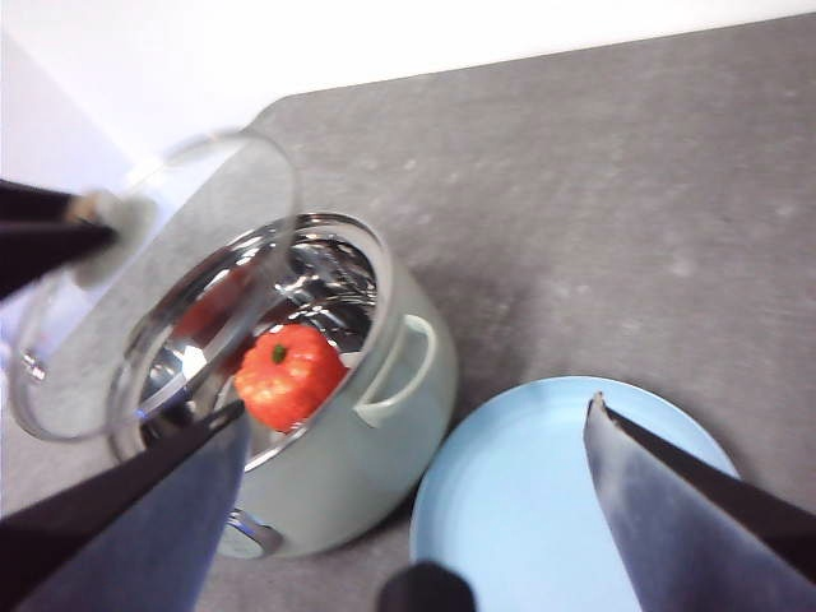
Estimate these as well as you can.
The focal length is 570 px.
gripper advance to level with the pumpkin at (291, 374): 245 mm
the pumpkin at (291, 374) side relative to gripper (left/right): Left
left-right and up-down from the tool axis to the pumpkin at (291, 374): Left by 89 mm; down by 120 mm
